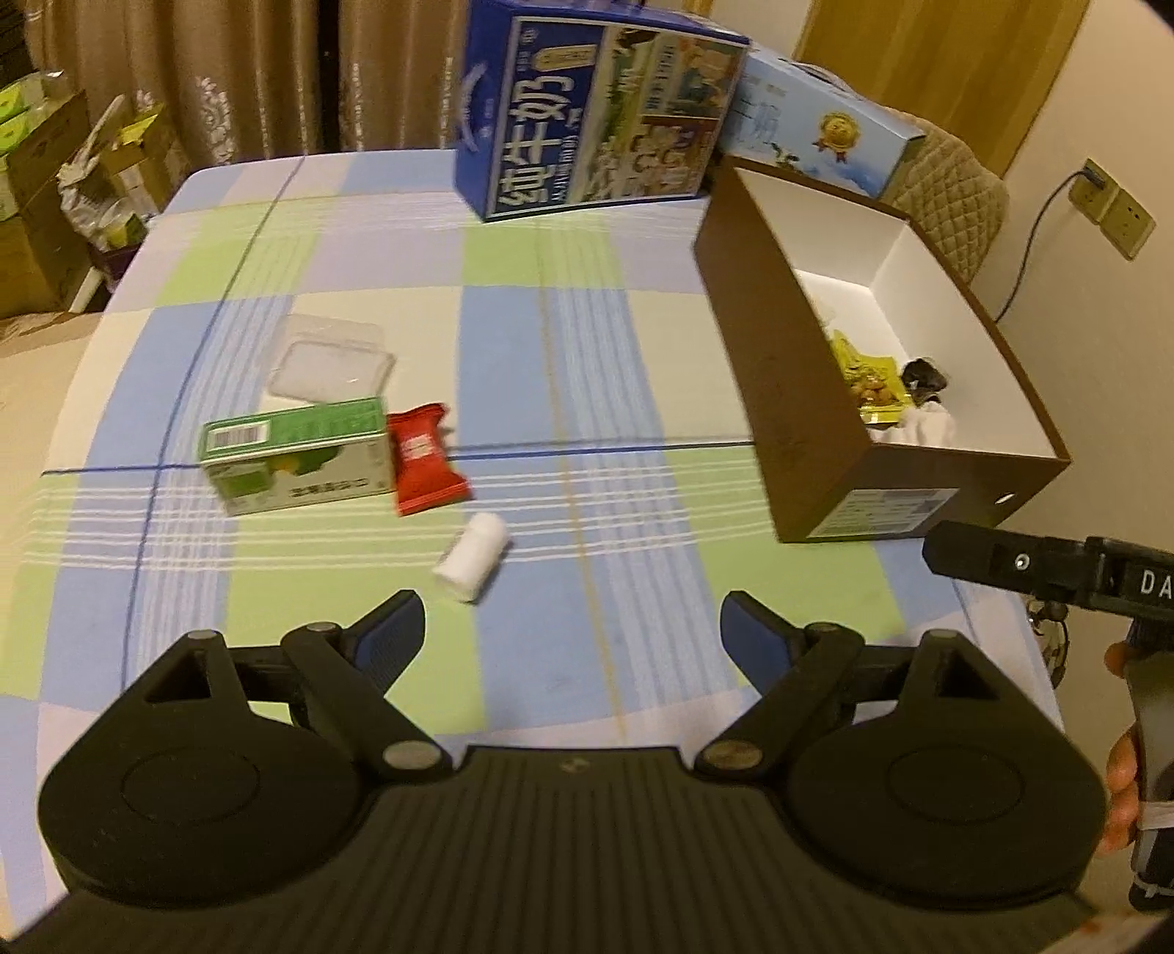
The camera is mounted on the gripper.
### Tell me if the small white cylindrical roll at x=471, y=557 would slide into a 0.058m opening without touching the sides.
Yes.

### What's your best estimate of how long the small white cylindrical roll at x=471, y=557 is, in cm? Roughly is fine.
5cm.

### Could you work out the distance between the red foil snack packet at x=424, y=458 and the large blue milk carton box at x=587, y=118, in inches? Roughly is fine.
14in.

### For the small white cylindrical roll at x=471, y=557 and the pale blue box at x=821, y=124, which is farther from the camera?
The pale blue box.

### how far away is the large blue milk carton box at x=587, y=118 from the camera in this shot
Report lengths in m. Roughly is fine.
0.45m.

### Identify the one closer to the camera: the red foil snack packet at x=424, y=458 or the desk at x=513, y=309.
The red foil snack packet.

